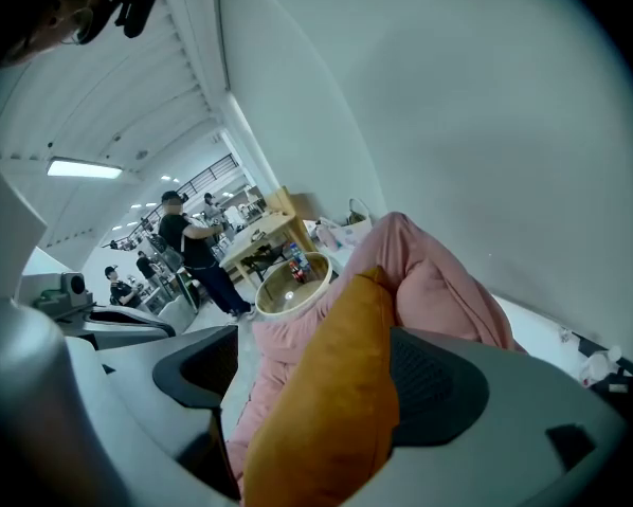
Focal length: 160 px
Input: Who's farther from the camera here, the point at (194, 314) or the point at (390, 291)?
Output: the point at (194, 314)
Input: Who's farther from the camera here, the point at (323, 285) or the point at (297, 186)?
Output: the point at (297, 186)
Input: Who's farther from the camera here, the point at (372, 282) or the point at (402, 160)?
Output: the point at (402, 160)
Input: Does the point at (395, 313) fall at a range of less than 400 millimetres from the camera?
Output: yep
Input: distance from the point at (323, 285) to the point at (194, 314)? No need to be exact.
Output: about 2725 millimetres
